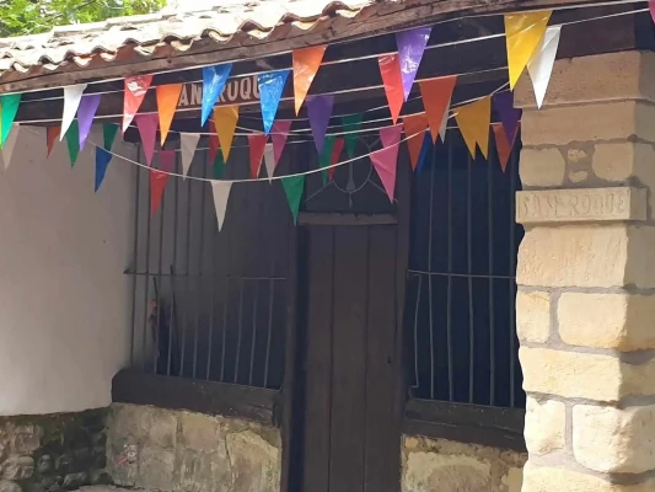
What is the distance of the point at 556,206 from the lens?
3.27m

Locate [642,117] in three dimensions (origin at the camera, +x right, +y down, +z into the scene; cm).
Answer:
(101, -41, 316)

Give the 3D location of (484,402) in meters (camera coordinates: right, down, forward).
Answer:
(0.77, 0.77, 4.85)

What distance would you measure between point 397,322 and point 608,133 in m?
2.18

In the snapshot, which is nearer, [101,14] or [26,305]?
[26,305]

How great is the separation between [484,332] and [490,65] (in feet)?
5.38

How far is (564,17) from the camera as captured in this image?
119 inches

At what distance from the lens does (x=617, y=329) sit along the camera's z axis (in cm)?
309

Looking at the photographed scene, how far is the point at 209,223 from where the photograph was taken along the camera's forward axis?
6.14m

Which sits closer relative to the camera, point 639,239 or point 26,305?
point 639,239

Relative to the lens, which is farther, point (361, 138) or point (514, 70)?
point (361, 138)

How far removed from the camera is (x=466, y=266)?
4895mm

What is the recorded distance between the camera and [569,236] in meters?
3.23

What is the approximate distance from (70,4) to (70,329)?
4927 millimetres

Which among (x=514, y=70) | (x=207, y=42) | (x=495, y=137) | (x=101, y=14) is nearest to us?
(x=514, y=70)

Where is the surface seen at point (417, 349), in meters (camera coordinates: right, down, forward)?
(0.46, 0.54, 5.13)

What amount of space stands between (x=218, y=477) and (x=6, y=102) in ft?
8.62

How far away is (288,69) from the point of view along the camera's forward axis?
3.61 m

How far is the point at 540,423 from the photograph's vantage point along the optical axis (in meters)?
3.28

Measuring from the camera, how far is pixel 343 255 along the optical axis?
5.49 m

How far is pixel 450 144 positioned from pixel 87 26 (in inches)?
78.2

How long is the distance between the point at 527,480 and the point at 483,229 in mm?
1761

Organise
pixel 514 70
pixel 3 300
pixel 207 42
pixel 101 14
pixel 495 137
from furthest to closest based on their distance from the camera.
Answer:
1. pixel 101 14
2. pixel 3 300
3. pixel 495 137
4. pixel 207 42
5. pixel 514 70
